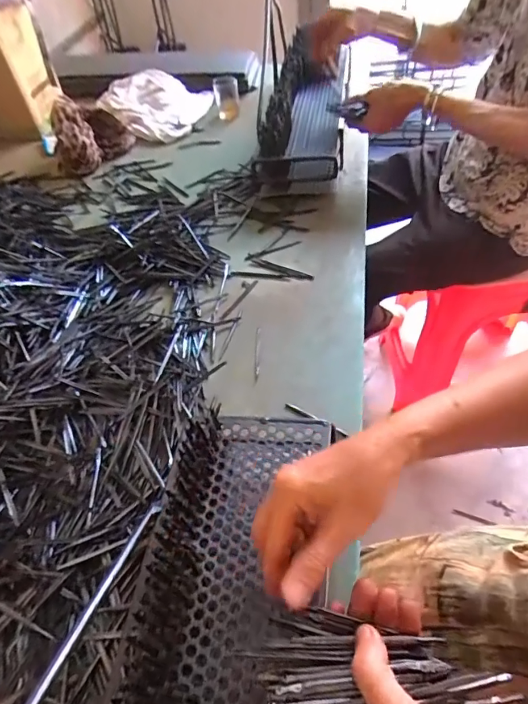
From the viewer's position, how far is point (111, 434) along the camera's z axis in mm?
541

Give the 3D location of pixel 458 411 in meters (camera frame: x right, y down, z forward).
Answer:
(0.141, 0.044, 0.319)

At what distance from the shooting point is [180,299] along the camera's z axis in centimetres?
68.6

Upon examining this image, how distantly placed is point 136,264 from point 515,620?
67.1cm

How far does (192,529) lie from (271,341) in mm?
312

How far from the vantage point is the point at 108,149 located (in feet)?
3.433

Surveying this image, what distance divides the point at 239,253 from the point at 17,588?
551 mm

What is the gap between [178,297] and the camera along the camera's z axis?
0.692 metres

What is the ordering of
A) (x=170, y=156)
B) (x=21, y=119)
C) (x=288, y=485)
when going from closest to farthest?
(x=288, y=485), (x=170, y=156), (x=21, y=119)

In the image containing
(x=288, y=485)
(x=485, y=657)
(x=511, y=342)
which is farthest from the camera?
(x=511, y=342)

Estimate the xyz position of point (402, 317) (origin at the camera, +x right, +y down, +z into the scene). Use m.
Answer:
(0.391, -0.095, 1.267)

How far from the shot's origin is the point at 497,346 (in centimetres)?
136.5

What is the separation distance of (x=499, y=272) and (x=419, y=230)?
0.177 metres

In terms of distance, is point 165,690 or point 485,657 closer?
point 165,690

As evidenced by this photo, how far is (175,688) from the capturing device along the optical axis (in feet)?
0.974

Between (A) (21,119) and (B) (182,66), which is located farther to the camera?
(B) (182,66)

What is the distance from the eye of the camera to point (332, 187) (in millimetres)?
816

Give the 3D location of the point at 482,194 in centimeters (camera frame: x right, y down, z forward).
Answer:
(39.0, -27.9, 80.8)

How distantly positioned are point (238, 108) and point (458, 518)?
114.6 centimetres

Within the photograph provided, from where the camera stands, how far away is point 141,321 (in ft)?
2.148

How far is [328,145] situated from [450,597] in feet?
2.616

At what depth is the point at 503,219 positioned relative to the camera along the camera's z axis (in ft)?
2.572

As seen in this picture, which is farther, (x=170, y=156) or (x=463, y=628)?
(x=170, y=156)
